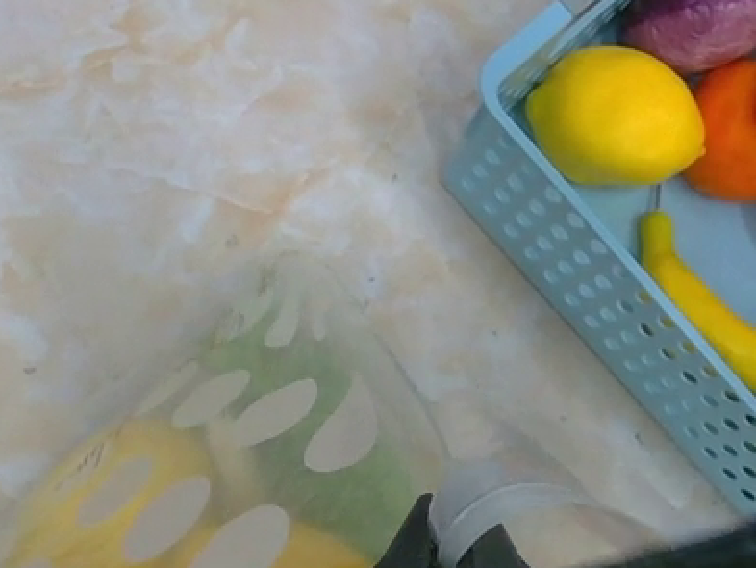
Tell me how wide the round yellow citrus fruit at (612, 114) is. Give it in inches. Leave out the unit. 3.3
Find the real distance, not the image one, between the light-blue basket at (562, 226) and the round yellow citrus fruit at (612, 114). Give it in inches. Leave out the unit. 2.8
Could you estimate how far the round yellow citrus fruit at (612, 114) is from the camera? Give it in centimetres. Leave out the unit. 39.3
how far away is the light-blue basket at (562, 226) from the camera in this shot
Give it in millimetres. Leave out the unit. 366
